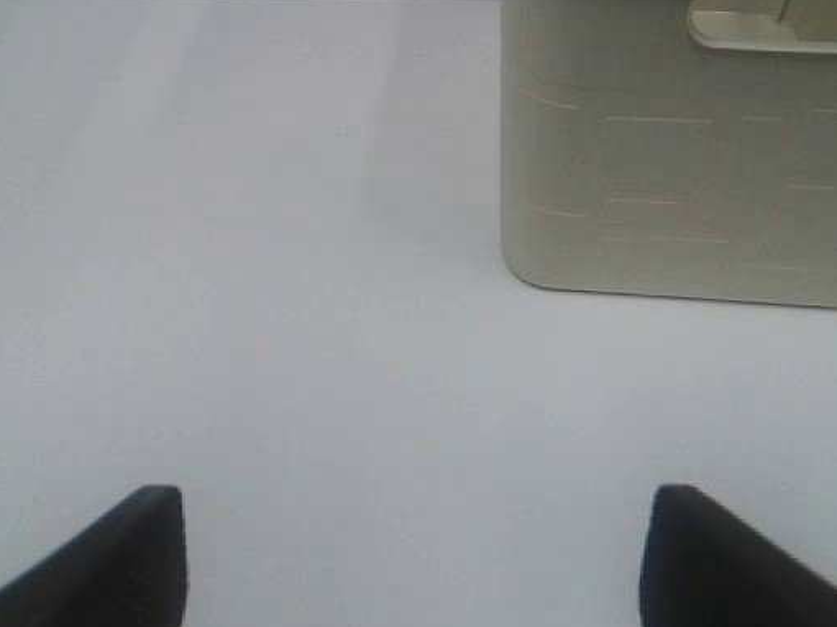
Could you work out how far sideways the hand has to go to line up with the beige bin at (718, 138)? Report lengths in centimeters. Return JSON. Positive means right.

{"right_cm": 14}

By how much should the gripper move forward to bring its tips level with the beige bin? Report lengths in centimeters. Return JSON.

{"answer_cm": 28}

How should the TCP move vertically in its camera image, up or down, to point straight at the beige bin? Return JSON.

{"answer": "up"}

